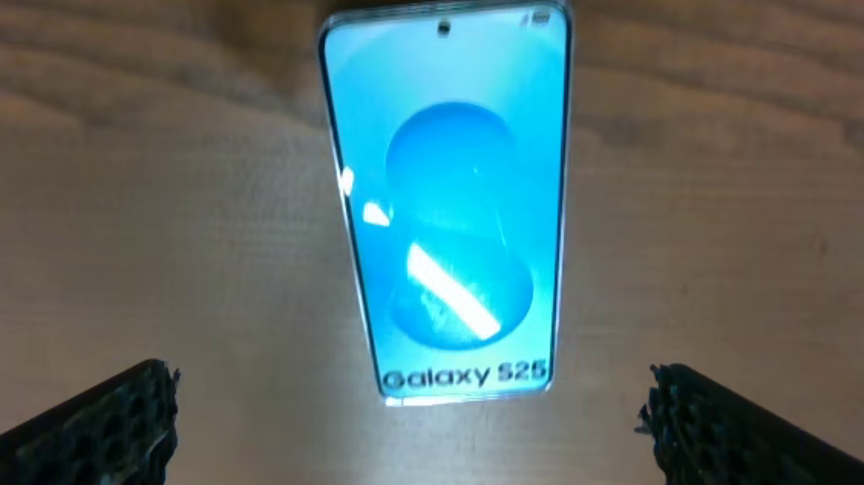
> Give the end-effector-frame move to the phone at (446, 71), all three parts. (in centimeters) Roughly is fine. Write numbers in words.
Right: one centimetre, up: five centimetres and forward: seven centimetres.
